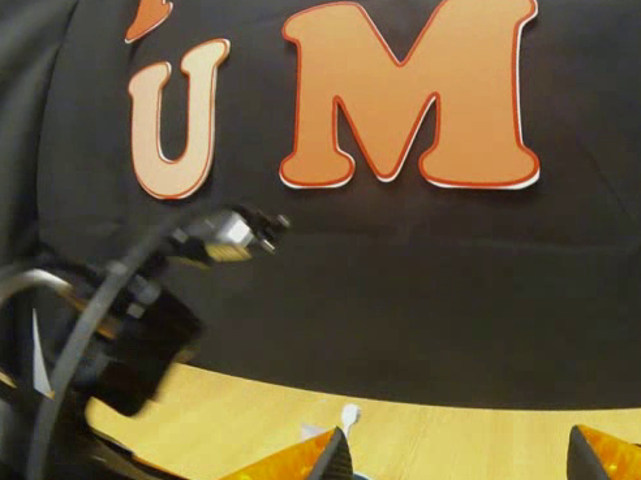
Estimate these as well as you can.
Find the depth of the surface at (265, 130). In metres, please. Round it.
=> 0.60 metres.
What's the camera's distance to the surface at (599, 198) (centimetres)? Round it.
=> 40 centimetres.
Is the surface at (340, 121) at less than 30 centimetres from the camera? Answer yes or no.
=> No.
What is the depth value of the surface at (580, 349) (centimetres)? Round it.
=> 45 centimetres.
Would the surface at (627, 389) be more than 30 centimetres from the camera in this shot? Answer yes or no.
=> Yes.
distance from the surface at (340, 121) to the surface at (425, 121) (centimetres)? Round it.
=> 12 centimetres.
